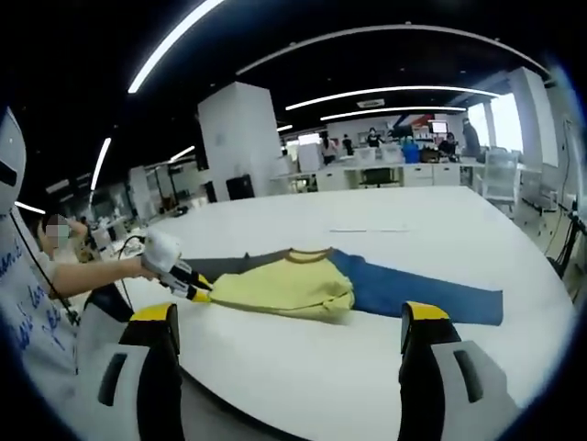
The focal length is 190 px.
the spot at (130,212) z-depth: 4.28 metres
the spot at (290,209) z-depth: 1.00 metres
the spot at (213,124) z-depth: 2.97 metres
